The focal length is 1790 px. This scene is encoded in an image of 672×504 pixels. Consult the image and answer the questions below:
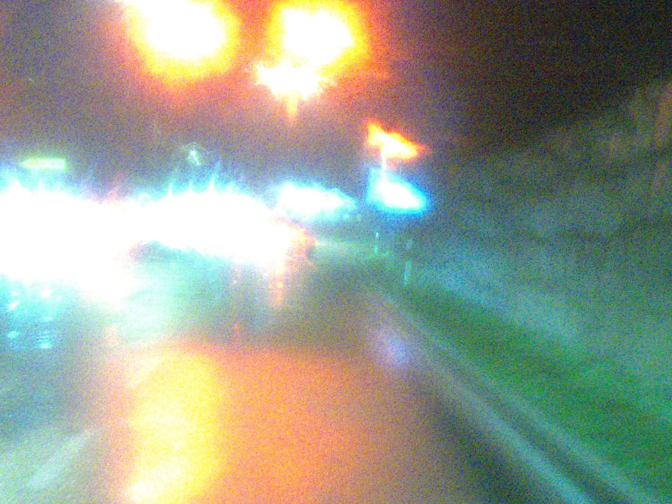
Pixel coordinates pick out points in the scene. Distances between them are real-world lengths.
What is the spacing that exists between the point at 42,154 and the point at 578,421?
44216mm

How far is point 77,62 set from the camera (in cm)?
5575

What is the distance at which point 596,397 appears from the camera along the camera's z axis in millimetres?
14558

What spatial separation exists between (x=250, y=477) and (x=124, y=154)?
151 ft

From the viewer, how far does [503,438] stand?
12894 mm

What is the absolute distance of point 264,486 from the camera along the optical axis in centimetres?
1036

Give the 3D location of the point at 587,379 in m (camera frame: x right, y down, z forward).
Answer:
(2.25, 1.13, 16.10)

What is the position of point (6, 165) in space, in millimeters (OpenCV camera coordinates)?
(-10209, -2670, 55547)

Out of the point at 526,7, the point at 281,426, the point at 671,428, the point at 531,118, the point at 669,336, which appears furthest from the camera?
the point at 531,118

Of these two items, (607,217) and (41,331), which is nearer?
(607,217)

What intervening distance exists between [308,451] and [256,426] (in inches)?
47.4

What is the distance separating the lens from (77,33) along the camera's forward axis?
55541mm

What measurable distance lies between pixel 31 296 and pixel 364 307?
1364 cm

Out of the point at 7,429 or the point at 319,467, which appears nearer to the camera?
the point at 319,467

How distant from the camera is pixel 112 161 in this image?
184 ft

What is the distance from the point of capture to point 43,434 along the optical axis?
12.4 metres

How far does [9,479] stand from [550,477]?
329 centimetres

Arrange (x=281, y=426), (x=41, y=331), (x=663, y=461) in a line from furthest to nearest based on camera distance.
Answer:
(x=41, y=331)
(x=281, y=426)
(x=663, y=461)

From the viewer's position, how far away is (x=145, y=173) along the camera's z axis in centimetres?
5604

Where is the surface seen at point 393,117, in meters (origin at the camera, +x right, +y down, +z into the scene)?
(1.48, -3.46, 46.52)

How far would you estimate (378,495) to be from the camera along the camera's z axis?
9941mm

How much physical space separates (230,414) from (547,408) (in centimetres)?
249

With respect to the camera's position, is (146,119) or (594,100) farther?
(146,119)
